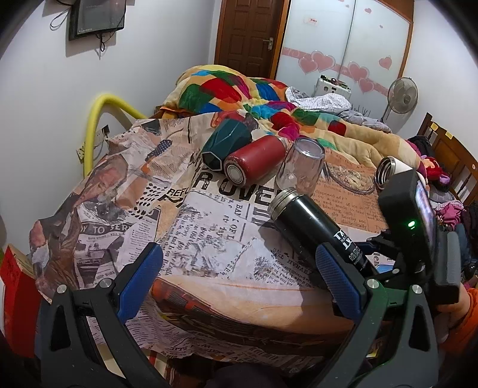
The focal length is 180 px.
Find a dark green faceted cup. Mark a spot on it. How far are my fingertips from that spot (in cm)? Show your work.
Where the fingertips would meet: pixel (239, 240), depth: about 13.1 cm
Dark green faceted cup: pixel (226, 143), depth: about 30.1 cm
Forward = object depth - fingertip depth = 30.1 - 13.1 = 17.0 cm
Right of the fingertips: about -2.3 cm
Down from the fingertips: about -11.7 cm
Distance = sqrt(forward^2 + right^2 + down^2) = sqrt(17.0^2 + (-2.3)^2 + (-11.7)^2) = 20.8 cm
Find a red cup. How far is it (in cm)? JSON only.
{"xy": [254, 163], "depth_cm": 28.1}
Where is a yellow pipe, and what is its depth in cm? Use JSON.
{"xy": [90, 132], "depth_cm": 78.9}
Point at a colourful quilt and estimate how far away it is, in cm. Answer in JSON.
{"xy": [239, 89], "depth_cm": 74.2}
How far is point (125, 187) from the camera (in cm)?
34.8
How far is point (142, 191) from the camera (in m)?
0.39
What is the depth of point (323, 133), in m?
0.68
